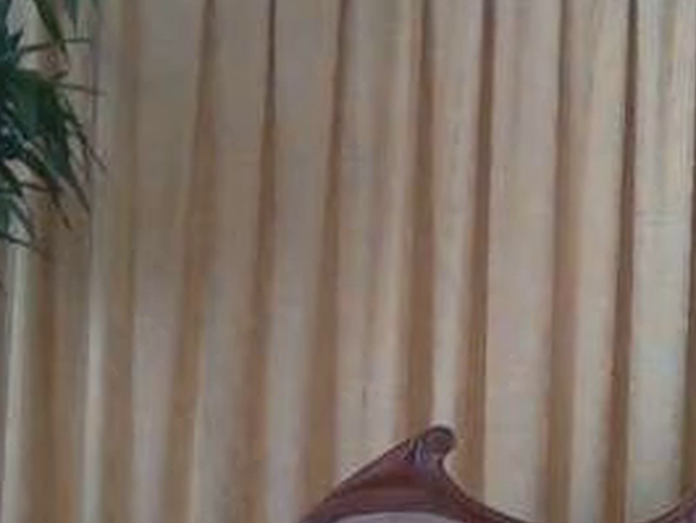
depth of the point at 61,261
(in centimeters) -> roughly 254.3 centimeters
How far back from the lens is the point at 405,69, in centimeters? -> roughly 250.3 centimeters
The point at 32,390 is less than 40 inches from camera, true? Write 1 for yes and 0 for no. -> 0
